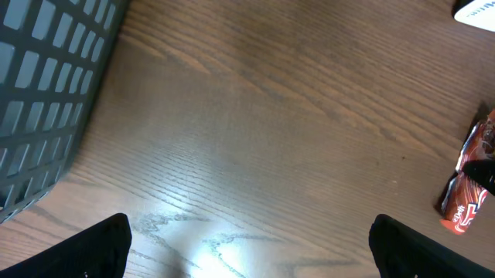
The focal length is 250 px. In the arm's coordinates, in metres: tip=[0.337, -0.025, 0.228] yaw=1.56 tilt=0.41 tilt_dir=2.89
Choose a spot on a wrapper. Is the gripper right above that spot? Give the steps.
Wrapper: pixel (470, 189)
Spot straight below the gripper: (229, 154)
Offset right in the picture: about 0.333 m
Offset up in the picture: about -0.047 m
Picture right, in the arm's axes = (cos(yaw), sin(yaw)) = (cos(1.56), sin(1.56)) = (0.011, 1.000)
Picture up, in the arm's axes = (-sin(yaw), cos(yaw)) = (-1.000, 0.011)
Move = offset right * picture right + offset up * picture up = 0.333 * (0.011, 1.000) + (-0.047) * (-1.000, 0.011) = (0.051, 0.332) m
Target = tip + move = (0.337, -0.025) + (0.051, 0.332) = (0.388, 0.307) m
Length of the move = sqrt(0.051^2 + 0.332^2) = 0.336 m
Lined up (within 0.02 m)? 0.336 >= 0.02, so no
